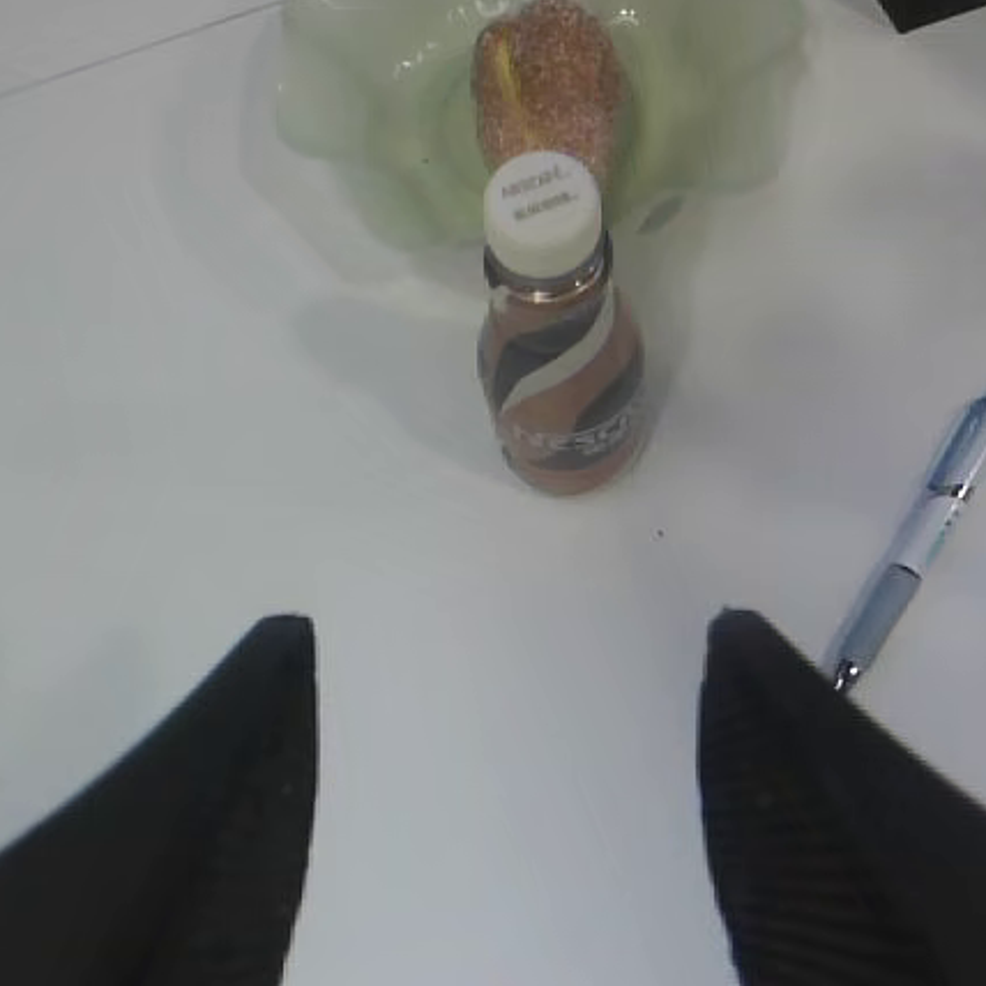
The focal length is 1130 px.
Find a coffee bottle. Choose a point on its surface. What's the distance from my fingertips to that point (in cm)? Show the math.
Where the fingertips would meet: at (507, 694), depth ≈ 12.0 cm
Coffee bottle: at (558, 339), depth ≈ 33.8 cm
Forward = object depth - fingertip depth = 33.8 - 12.0 = 21.8 cm
Right of the fingertips ≈ 1.9 cm
Down from the fingertips ≈ -4.9 cm
Straight-line distance = √(forward² + right² + down²) = √(21.8² + 1.9² + (-4.9)²) = 22.4 cm
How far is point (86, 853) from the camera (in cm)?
7.5
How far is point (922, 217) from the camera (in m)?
0.474
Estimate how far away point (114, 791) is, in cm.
8.4
